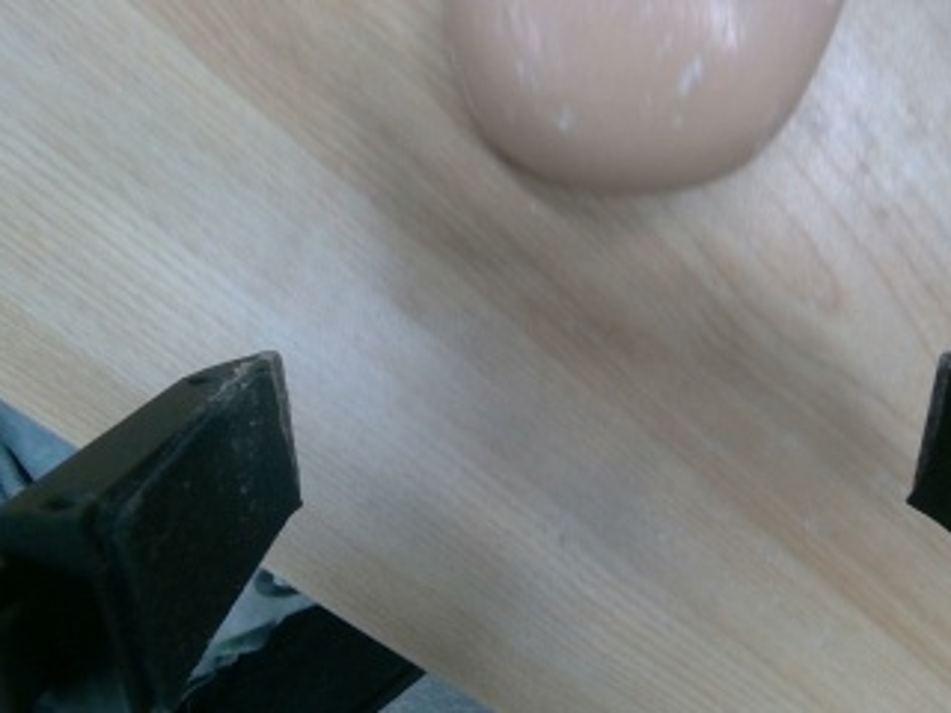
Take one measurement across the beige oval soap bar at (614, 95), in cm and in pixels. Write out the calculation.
Real span ≈ 4.8 cm
Edge pixels: (468, 95), (800, 95)
Span in pixels = 800 - 468 = 332 px
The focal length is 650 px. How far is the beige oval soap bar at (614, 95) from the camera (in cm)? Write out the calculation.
Depth = focal length × real span / span in pixels = 650 × 4.8 / 332 = 9.4 cm
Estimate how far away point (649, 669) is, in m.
0.15
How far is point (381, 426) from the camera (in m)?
0.13
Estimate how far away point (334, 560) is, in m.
0.14
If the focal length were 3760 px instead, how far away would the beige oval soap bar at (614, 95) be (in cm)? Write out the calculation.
Depth = focal length × real span / span in pixels = 3760 × 4.8 / 332 = 54.4 cm
